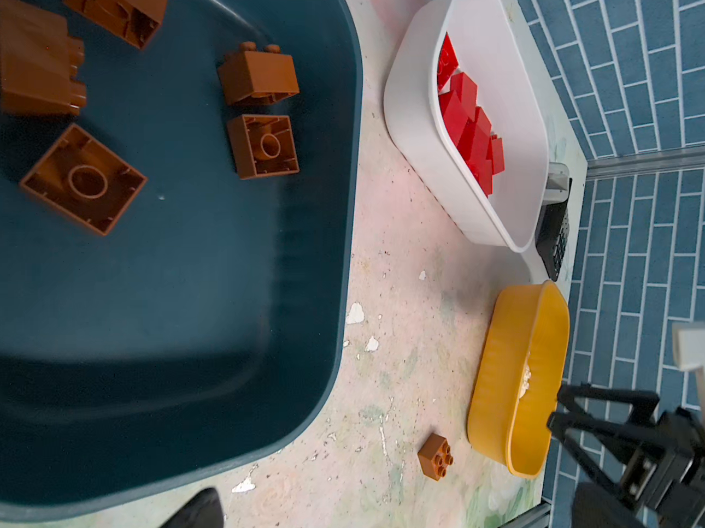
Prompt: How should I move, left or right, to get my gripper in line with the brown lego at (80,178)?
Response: Left.

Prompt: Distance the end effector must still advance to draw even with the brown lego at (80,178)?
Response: 11.1 cm.

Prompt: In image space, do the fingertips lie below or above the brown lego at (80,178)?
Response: Below.

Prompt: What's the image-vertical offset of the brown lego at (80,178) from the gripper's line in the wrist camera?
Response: 5.5 cm up.

